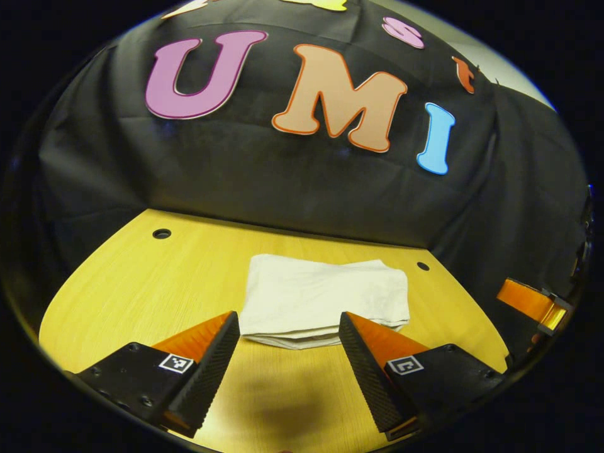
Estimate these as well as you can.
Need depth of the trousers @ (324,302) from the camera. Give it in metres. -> 0.309 m
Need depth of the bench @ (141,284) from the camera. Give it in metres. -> 0.307 m
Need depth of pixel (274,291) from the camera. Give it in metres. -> 0.336 m
